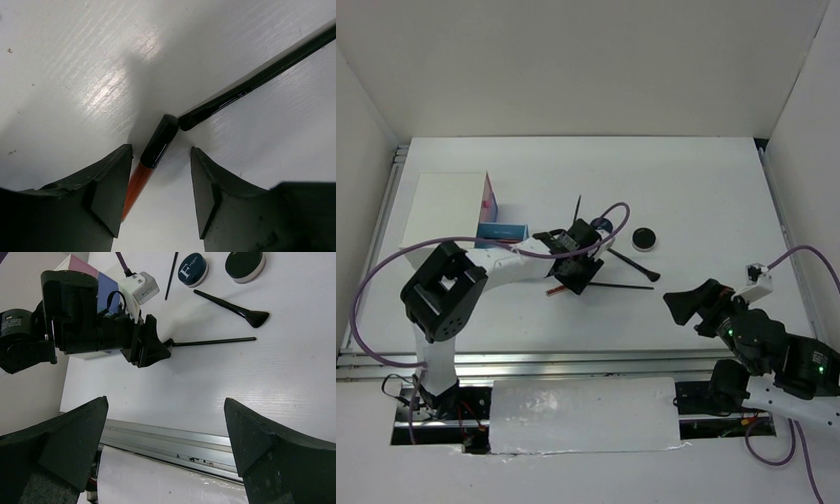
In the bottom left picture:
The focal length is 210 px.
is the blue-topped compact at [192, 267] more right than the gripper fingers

Yep.

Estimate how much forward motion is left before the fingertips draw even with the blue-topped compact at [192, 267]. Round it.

Something like 36 cm.

